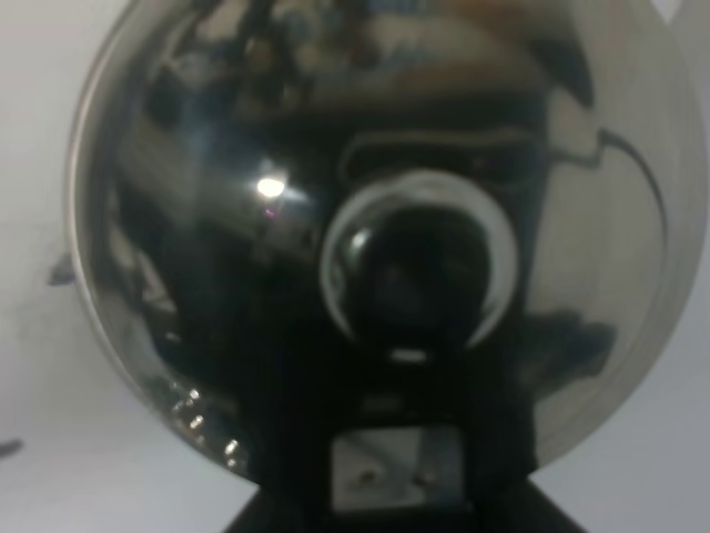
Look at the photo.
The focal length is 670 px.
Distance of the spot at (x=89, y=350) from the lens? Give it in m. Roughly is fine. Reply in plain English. Approximately 0.24 m.
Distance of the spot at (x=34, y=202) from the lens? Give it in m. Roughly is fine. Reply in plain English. Approximately 0.19 m.
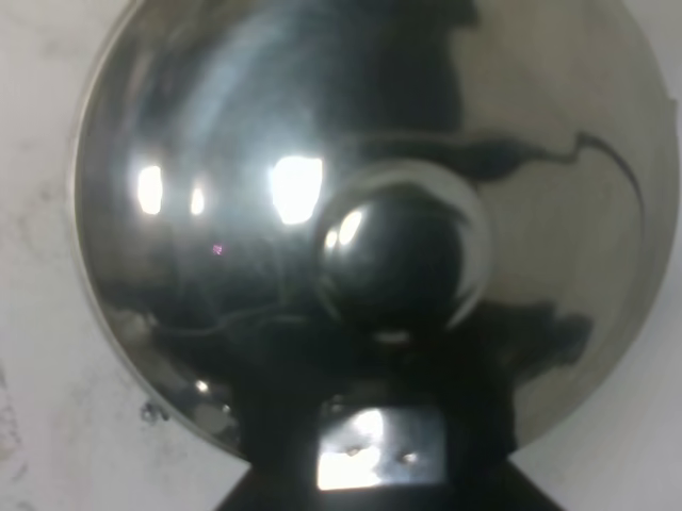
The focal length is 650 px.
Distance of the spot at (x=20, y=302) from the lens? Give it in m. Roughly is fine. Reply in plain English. Approximately 0.22 m.
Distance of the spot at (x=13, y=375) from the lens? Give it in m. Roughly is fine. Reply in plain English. Approximately 0.23 m.
